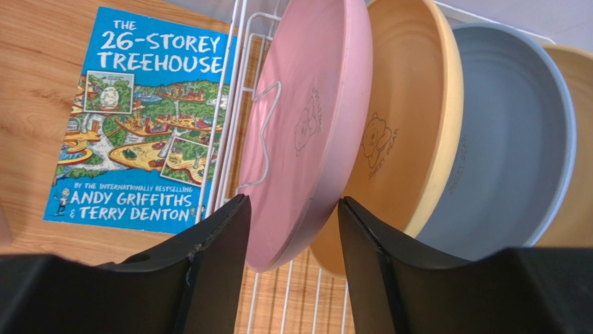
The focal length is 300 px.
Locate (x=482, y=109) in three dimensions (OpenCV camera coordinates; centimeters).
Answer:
(12.8, -3.8, 20.0)

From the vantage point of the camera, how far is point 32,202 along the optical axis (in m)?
0.257

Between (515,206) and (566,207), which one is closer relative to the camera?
(515,206)

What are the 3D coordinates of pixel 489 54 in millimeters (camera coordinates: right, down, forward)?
(128, -73, 192)

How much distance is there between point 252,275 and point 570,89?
0.298 meters

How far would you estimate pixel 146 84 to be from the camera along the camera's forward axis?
27.3cm

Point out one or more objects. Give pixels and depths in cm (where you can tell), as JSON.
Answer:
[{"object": "pink plate", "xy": [306, 118]}, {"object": "tan plate", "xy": [411, 125]}, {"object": "blue plate", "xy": [508, 153], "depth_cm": 18.4}]

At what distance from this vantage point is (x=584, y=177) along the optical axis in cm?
19.8

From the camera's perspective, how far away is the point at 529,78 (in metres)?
0.171

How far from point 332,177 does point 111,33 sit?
268 millimetres

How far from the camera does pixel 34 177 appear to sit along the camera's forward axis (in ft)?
0.852

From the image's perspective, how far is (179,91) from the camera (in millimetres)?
279

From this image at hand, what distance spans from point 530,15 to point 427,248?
297 mm

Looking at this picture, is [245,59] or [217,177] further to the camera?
[245,59]

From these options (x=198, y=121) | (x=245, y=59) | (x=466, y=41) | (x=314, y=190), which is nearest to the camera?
(x=314, y=190)

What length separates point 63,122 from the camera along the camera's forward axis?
271mm

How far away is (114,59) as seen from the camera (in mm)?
269

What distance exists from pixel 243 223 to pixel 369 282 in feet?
0.219
